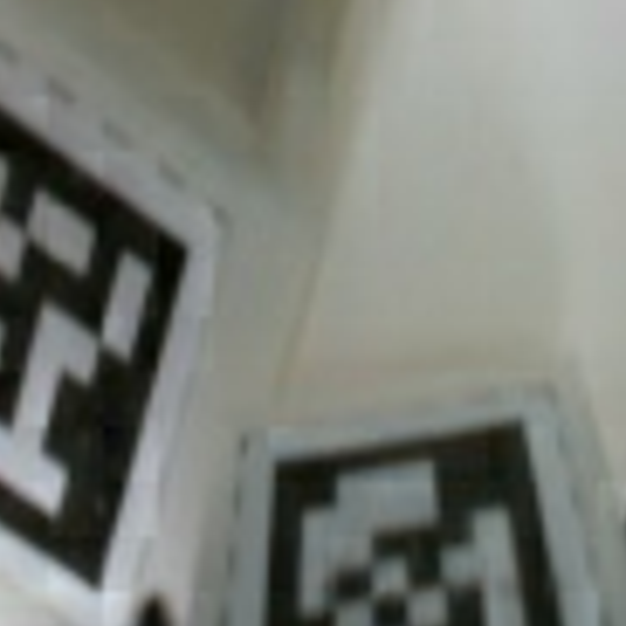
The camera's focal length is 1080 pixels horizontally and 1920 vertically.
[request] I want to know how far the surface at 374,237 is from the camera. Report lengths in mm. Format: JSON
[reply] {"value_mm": 94}
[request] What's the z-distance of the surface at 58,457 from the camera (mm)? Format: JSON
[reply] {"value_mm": 101}
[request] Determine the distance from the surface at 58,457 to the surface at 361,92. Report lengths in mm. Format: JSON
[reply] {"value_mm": 33}
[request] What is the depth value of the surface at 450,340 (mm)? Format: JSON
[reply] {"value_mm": 96}
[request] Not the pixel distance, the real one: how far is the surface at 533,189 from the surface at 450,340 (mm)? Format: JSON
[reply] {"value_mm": 11}
